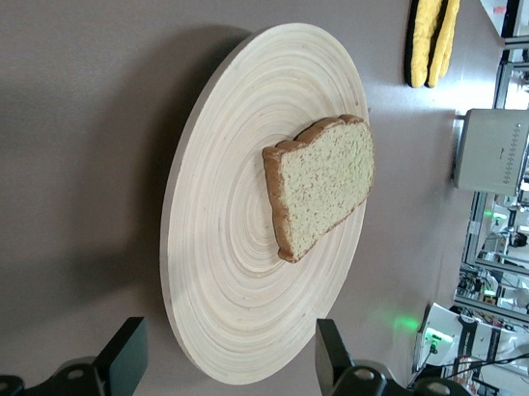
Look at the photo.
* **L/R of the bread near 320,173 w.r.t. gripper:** right
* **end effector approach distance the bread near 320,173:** 201 mm
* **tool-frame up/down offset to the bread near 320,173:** 76 mm up
